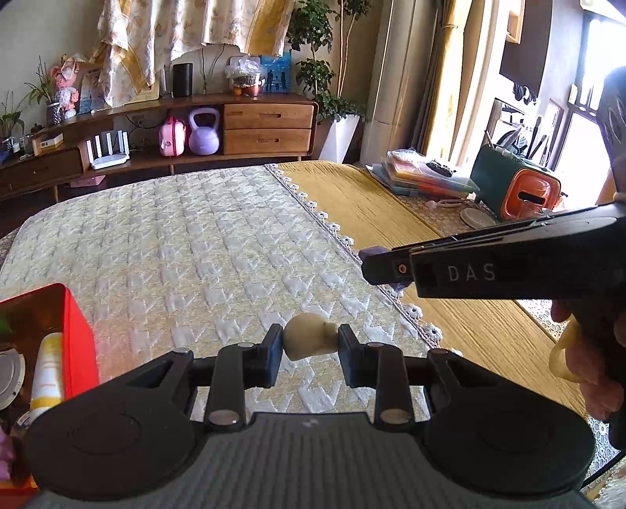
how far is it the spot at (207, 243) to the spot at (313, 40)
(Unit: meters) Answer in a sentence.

The direct distance between the spot at (207, 243) and the spot at (313, 40) works out to 1.58 meters.

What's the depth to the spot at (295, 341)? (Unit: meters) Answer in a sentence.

The depth of the spot at (295, 341) is 0.14 meters.

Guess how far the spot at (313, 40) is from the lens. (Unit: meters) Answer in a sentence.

The camera is separated from the spot at (313, 40) by 1.32 meters.

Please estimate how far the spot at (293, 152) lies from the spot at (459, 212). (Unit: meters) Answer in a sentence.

The spot at (293, 152) and the spot at (459, 212) are 1.26 meters apart.

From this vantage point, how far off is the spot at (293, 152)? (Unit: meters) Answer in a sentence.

The scene depth at the spot at (293, 152) is 1.61 meters.

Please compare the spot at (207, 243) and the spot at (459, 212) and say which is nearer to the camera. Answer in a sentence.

Of the spot at (207, 243) and the spot at (459, 212), the lower depth value goes to the spot at (207, 243).

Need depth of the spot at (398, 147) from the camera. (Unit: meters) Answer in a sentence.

The spot at (398, 147) appears at a camera distance of 1.70 meters.

